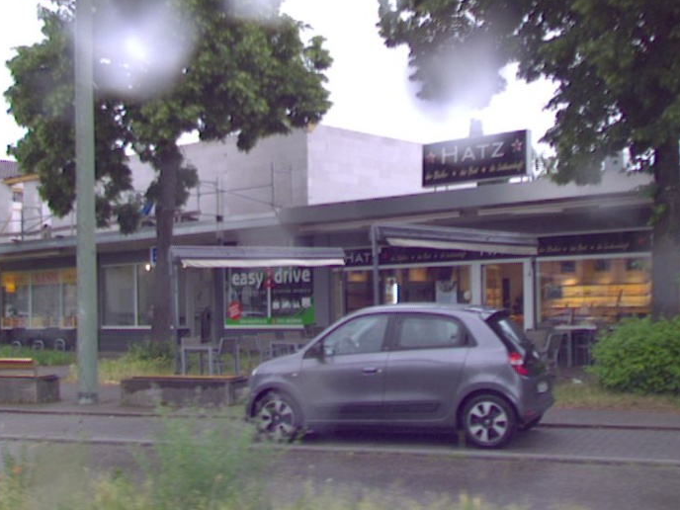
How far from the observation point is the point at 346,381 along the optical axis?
36.0ft

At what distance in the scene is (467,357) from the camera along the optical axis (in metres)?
10.5

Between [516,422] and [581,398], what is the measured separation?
4281mm

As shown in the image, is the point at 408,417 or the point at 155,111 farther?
the point at 155,111

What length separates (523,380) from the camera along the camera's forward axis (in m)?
10.5

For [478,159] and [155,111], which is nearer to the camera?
[155,111]

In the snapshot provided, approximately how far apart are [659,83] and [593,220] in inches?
311

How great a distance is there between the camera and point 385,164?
2933 centimetres

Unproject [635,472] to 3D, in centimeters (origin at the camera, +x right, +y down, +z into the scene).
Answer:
(271, 195, 908)

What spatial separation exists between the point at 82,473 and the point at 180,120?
7085 millimetres

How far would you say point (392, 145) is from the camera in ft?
97.3

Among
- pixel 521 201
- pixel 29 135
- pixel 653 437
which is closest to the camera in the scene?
pixel 653 437

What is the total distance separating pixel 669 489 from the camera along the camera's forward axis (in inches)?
544

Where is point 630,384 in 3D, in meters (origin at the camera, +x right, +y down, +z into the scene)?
(4.14, 1.81, 14.20)

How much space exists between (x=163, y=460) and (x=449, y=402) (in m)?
3.14

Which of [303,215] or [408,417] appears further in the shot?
[303,215]

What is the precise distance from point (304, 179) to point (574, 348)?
8.87m

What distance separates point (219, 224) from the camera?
24.8 meters

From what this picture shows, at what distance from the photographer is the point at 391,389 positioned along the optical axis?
35.3 feet

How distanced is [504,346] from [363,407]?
168 centimetres

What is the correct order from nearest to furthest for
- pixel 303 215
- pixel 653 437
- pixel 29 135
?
pixel 653 437
pixel 29 135
pixel 303 215

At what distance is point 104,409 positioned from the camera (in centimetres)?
1531

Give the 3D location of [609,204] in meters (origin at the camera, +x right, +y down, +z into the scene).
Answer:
(5.41, -0.98, 20.16)
